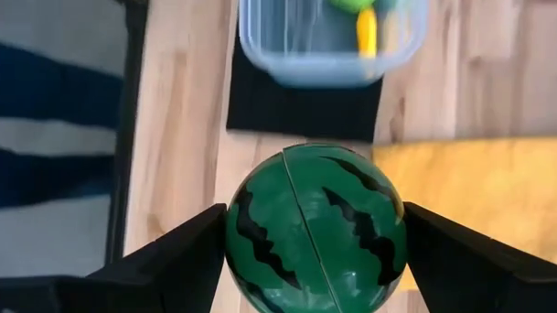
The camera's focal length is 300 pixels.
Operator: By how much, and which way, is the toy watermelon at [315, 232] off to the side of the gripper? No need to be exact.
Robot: Left by 3 millimeters.
